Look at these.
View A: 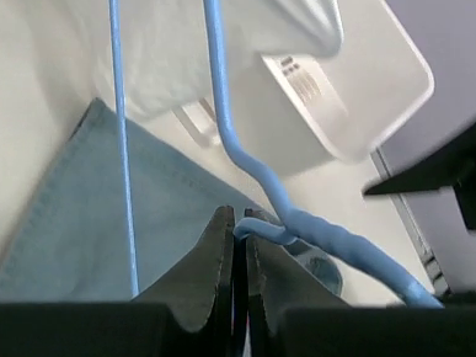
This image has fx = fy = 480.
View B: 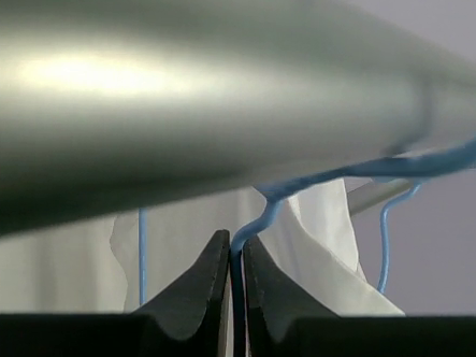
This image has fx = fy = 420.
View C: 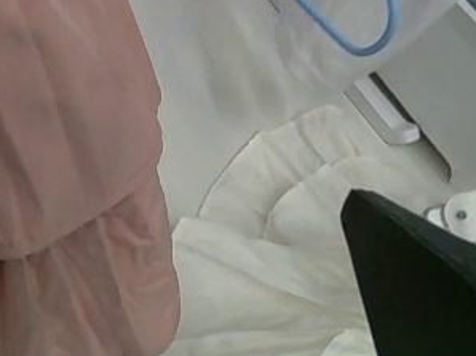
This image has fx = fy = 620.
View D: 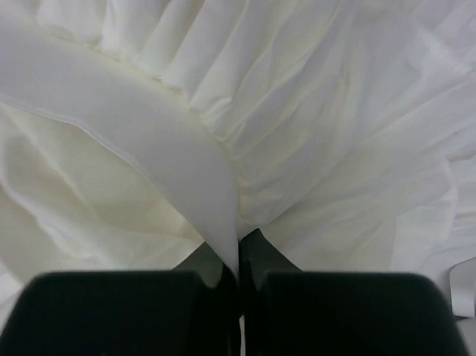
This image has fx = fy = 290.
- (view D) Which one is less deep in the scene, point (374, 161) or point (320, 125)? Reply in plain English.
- Point (320, 125) is the nearer one.
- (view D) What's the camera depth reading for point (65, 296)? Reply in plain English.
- Estimated at 3.2 cm.
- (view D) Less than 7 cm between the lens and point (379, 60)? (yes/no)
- no
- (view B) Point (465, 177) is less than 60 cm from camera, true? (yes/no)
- no
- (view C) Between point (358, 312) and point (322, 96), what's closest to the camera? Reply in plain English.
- Point (358, 312), it seems.
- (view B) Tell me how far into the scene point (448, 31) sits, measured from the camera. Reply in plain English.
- That's 49.5 cm.
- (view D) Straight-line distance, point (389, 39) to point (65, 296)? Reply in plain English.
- I get 16.3 cm.
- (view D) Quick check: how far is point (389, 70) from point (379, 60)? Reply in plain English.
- It comes to 0.8 cm.
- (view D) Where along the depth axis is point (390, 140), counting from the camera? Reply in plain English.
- Roughly 15.7 cm.
